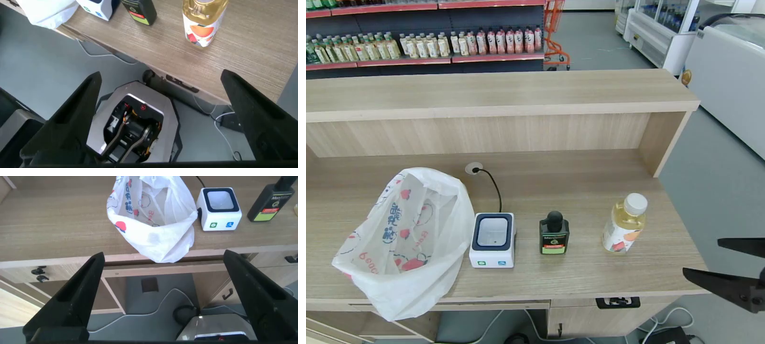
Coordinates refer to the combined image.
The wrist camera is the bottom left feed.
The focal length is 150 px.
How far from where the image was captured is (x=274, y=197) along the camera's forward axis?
1.262ft

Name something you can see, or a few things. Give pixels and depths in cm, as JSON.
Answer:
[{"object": "bag", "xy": [153, 218], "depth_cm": 46.4}]

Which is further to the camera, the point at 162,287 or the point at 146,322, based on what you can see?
the point at 162,287

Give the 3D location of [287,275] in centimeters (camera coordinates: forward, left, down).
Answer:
(64.0, -57.8, 4.7)

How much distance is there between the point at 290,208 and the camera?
0.49 metres

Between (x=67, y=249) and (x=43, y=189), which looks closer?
(x=67, y=249)

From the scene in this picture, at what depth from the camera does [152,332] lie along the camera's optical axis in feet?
3.13

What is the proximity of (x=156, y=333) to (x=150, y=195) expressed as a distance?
2.606 ft

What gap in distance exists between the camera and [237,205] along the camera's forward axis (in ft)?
1.34

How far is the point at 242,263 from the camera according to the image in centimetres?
11.0

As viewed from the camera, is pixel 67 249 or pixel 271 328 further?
pixel 67 249

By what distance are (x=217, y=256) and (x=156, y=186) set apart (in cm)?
31.5

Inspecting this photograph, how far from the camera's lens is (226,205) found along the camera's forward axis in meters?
0.41

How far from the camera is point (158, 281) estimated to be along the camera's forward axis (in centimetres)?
112.4

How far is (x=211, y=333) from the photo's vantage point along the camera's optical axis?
0.80 metres

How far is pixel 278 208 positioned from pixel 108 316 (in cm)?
99.2

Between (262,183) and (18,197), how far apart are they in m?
0.89

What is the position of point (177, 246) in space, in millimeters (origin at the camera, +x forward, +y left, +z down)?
(367, -66, -41)
